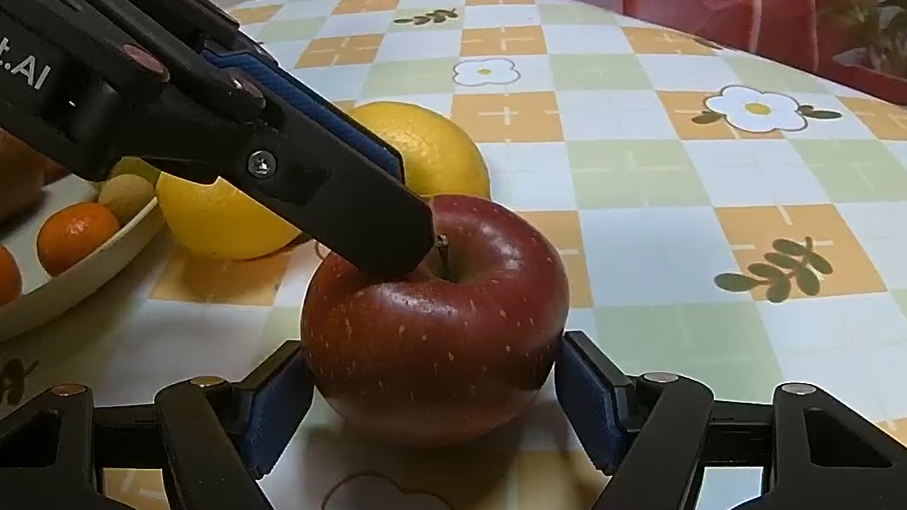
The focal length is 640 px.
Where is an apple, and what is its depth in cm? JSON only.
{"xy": [432, 357], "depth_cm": 11.7}
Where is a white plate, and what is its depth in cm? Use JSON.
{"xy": [48, 295], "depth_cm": 19.7}
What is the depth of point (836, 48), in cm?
80.4
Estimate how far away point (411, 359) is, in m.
0.117
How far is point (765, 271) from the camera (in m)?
0.200
